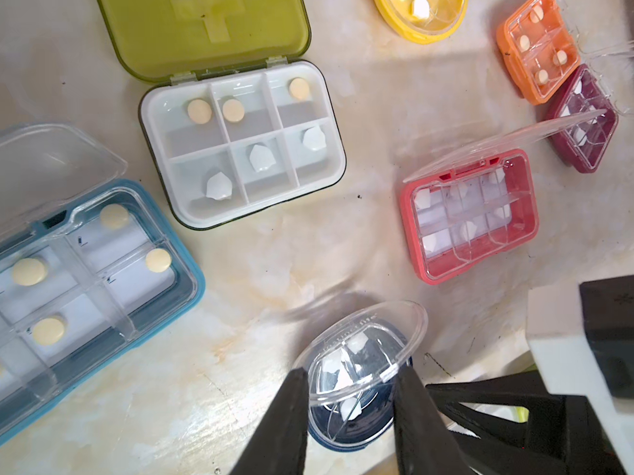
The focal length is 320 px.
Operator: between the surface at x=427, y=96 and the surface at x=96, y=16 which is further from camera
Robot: the surface at x=427, y=96
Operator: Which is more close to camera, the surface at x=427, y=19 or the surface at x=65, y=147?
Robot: the surface at x=65, y=147
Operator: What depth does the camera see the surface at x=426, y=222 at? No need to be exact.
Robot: 217 millimetres
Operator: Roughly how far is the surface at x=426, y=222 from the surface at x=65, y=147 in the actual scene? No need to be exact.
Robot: 203 millimetres
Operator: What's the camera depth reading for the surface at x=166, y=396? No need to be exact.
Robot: 182 millimetres
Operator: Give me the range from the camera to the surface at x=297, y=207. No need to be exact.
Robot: 194 millimetres
